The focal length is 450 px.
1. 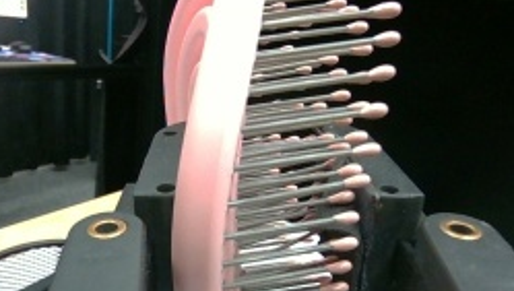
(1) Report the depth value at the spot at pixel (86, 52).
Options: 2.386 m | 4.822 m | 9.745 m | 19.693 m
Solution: 2.386 m
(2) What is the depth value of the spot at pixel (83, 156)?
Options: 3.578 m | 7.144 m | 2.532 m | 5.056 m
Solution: 2.532 m
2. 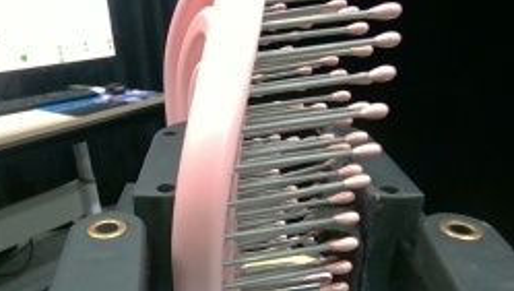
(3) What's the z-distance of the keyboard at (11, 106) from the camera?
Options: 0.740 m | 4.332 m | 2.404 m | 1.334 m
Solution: 1.334 m
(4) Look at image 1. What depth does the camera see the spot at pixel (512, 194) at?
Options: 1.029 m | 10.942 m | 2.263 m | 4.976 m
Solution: 1.029 m
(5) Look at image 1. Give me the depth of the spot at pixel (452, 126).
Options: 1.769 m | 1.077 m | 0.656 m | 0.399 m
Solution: 1.077 m
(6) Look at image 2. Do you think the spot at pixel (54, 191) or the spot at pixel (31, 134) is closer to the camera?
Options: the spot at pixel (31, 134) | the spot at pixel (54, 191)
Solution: the spot at pixel (31, 134)
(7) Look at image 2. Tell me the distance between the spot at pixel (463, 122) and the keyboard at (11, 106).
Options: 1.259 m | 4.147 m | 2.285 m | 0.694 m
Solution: 1.259 m
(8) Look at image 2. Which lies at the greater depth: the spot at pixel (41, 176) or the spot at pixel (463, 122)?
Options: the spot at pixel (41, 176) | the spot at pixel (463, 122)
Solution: the spot at pixel (41, 176)
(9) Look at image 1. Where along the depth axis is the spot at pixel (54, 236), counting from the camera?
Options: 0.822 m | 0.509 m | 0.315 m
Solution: 0.509 m
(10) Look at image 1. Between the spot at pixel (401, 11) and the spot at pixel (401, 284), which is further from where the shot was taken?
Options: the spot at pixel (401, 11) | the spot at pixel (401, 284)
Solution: the spot at pixel (401, 11)
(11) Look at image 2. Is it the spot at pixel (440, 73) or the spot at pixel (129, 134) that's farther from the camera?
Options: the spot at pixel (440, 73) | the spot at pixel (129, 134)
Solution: the spot at pixel (129, 134)
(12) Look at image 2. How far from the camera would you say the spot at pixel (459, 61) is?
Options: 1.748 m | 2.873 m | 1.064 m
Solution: 1.064 m
